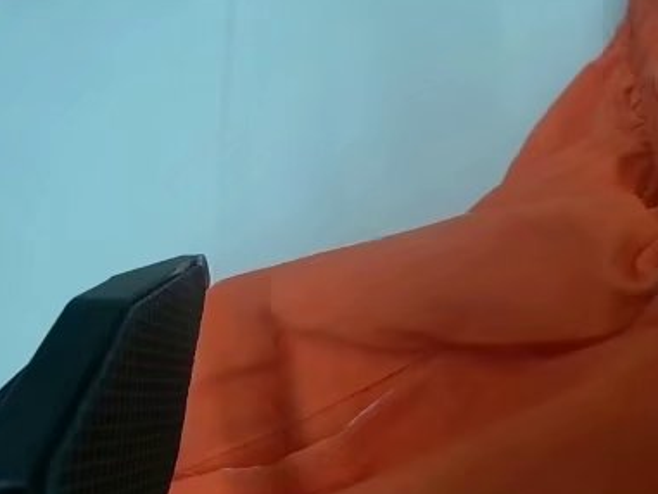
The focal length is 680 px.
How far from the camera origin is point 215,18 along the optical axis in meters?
0.362

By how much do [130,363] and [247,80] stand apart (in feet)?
0.879

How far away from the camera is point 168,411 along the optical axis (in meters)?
0.088

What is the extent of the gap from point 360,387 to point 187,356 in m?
0.051

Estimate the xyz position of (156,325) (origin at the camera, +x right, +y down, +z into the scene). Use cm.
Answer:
(-2.0, 0.9, 8.4)

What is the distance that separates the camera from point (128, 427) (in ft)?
0.248

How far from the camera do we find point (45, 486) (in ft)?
0.200

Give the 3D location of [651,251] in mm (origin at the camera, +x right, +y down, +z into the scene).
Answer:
(53, 1, 109)

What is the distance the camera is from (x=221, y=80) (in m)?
0.338

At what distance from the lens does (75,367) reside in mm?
70

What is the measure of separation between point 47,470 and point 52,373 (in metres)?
0.011

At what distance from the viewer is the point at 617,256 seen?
0.362 feet

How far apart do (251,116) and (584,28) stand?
0.153 meters

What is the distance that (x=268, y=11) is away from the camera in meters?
0.340

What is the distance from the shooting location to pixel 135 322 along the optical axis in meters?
0.078

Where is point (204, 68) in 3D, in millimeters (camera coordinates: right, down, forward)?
(-62, -92, 349)
